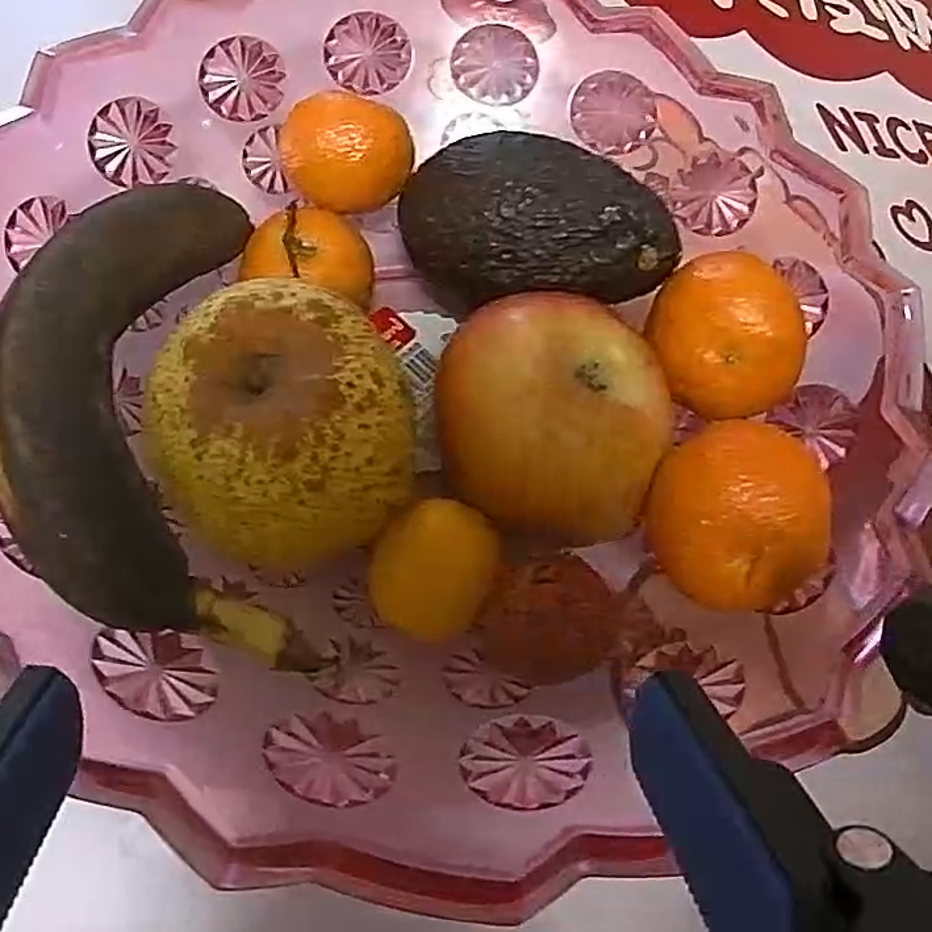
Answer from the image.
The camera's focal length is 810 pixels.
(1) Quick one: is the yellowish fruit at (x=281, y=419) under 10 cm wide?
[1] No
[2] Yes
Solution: 2
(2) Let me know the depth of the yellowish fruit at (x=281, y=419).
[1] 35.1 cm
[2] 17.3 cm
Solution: 2
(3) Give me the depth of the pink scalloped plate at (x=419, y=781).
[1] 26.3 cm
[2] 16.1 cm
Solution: 2
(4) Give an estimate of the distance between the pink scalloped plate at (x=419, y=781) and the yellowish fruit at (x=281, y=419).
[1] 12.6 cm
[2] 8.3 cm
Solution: 2
